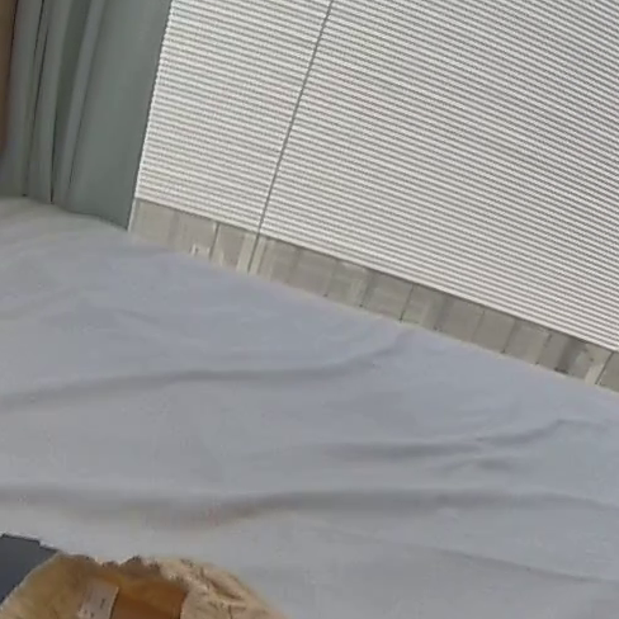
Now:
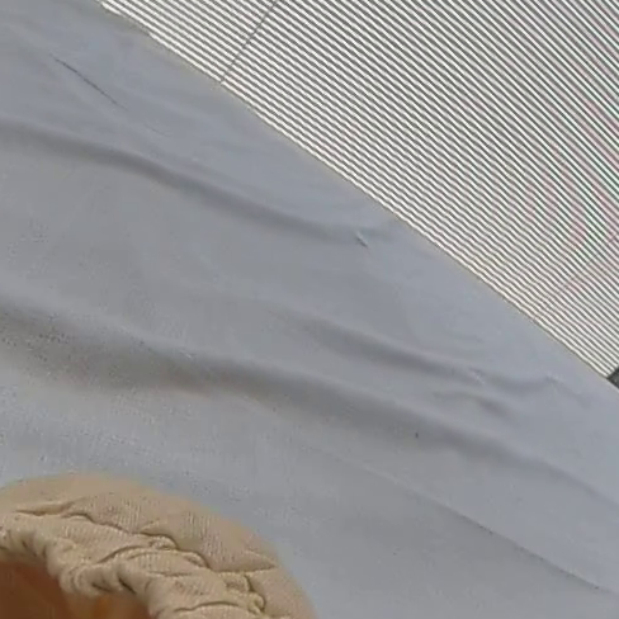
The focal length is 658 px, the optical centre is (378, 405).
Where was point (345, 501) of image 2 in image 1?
[364, 560]
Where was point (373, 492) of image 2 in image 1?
[385, 550]
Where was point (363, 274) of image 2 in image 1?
[377, 392]
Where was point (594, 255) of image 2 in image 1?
[595, 294]
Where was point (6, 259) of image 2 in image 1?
[131, 470]
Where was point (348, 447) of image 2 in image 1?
[365, 525]
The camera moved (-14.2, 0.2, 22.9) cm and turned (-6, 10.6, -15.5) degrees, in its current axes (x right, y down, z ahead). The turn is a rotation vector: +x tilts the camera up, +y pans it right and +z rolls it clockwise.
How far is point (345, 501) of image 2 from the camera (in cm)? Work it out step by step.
In image 1: (364, 560)
Lens distortion: small
With the camera's turn undone = (364, 560) rotated by (6, -10.6, 15.5) degrees = (211, 467)
Shift in x = 211 - 345 = -134 px
Pixels from centre = 211 - 378 = -167 px
Depth = (focal length · move right - pixels from centre · move ahead) / shift = (658 · (-14.2) - (-167) · 22.9) / (-134) = (-9343.6 - (-3824.3)) / (-134) = -5519.3 / (-134) = 41.2 cm
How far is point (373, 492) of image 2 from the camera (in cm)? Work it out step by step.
In image 1: (385, 550)
Lens distortion: small
With the camera's turn undone = (385, 550) rotated by (6, -10.6, 15.5) degrees = (234, 462)
Shift in x = 234 - 373 = -139 px
Pixels from centre = 234 - 378 = -144 px
Depth = (focal length · move right - pixels from centre · move ahead) / shift = (658 · (-14.2) - (-144) · 22.9) / (-139) = (-9343.6 - (-3297.6)) / (-139) = -6046 / (-139) = 43.5 cm
